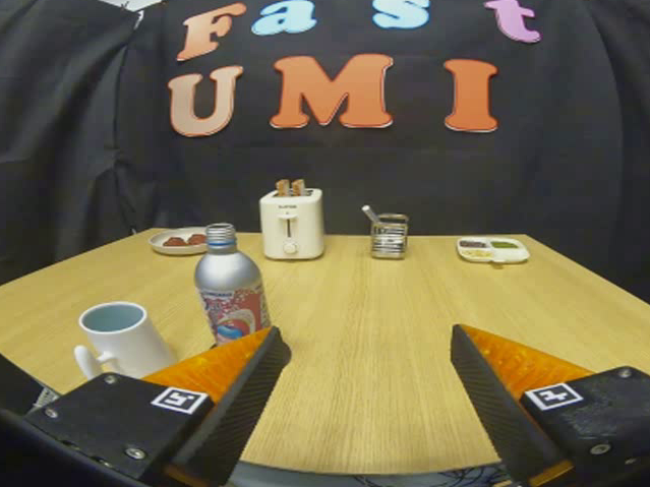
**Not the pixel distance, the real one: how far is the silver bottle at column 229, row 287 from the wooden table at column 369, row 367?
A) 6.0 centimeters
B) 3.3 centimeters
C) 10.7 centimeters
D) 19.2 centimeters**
D) 19.2 centimeters

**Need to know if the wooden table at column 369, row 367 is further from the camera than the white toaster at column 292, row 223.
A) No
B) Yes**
A) No

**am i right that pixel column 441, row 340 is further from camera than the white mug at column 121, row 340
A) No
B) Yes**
B) Yes

